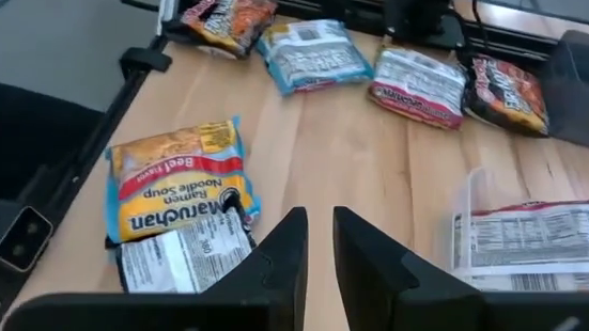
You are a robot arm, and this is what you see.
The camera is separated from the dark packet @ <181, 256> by 0.26 m.
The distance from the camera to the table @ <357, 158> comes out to 0.40 m.
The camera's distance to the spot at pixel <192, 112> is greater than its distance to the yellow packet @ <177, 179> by 0.09 m.
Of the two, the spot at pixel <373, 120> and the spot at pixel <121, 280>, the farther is the spot at pixel <373, 120>.
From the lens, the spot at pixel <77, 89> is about 0.40 m away.
